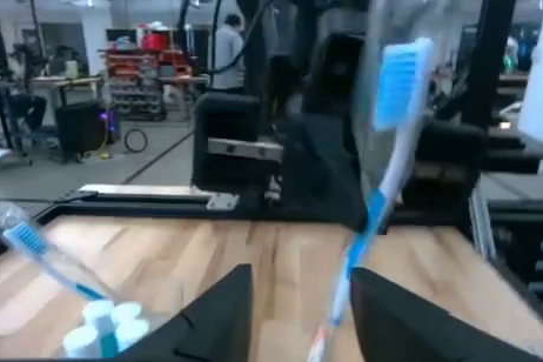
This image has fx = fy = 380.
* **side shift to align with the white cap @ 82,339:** 13.9 centimetres to the left
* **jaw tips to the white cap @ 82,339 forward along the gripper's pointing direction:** 12.1 centimetres
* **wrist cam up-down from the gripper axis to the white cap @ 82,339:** 11.5 centimetres down
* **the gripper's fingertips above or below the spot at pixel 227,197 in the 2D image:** below
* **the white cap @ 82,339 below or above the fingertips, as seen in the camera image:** below
